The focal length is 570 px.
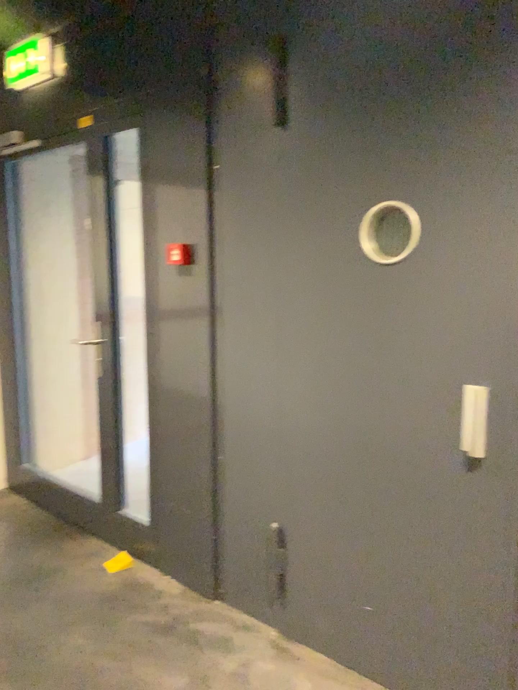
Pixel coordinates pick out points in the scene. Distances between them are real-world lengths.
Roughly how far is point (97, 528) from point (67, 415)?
111 cm

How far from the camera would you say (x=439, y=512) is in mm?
1788

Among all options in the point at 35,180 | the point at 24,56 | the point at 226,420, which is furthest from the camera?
the point at 35,180

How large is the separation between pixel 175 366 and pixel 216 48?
1276mm

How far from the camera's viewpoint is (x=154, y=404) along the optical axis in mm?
2531

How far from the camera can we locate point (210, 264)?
2324 mm

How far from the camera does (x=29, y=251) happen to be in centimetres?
379

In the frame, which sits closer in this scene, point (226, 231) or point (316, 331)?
point (316, 331)

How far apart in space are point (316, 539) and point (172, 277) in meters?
1.19

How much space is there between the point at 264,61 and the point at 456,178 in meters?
0.86

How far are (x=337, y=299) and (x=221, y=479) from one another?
965mm

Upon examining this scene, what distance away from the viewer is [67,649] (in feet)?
7.17

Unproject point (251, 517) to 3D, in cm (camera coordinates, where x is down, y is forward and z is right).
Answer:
(71, 233, -4)

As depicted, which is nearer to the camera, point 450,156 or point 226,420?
point 450,156

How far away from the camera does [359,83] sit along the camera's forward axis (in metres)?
1.82

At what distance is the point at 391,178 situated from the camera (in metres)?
1.78

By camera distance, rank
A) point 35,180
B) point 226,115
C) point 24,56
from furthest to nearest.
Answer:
point 35,180
point 24,56
point 226,115

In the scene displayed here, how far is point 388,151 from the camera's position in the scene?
1777 millimetres

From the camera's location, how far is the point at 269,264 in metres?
2.13

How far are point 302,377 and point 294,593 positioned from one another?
0.85 metres

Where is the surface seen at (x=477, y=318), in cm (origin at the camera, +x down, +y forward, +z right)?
(-7, 165, 62)

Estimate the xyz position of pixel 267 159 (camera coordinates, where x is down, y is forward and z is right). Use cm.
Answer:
(-67, 209, 3)

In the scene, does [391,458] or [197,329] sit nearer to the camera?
[391,458]
